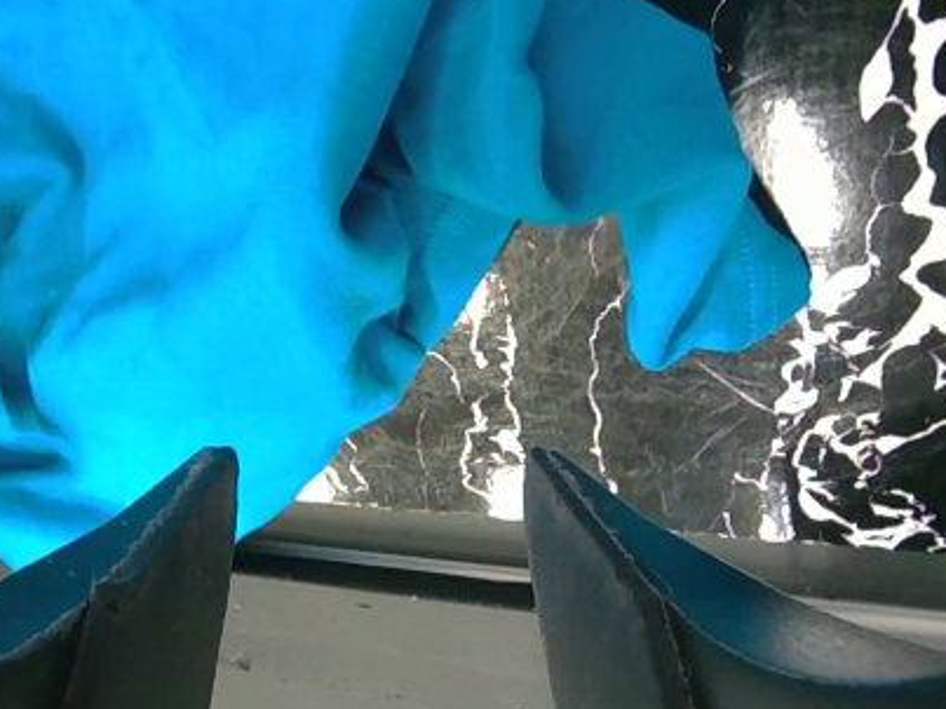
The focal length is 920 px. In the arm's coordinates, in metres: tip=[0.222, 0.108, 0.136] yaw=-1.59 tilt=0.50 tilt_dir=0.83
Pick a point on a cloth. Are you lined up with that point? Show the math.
Cloth: pixel (219, 64)
Going straight down, the gripper lands at: (561, 192)
Gap right in the image: about -0.056 m
Gap up in the image: about 0.047 m
Image right, in the arm's axes = (cos(yaw), sin(yaw)) = (cos(-1.59), sin(-1.59)) = (-0.019, -1.000)
Image up, in the arm's axes = (-sin(yaw), cos(yaw)) = (1.000, -0.019)
Move = gap right * image right + gap up * image up = -0.056 * (-0.019, -1.000) + 0.047 * (1.000, -0.019) = (0.048, 0.055) m
Goal = tip + move = (0.222, 0.108) + (0.048, 0.055) = (0.270, 0.163) m
Length of the move = sqrt(0.048^2 + 0.055^2) = 0.073 m
Lined up (within 0.02 m)? 0.073 >= 0.02, so no
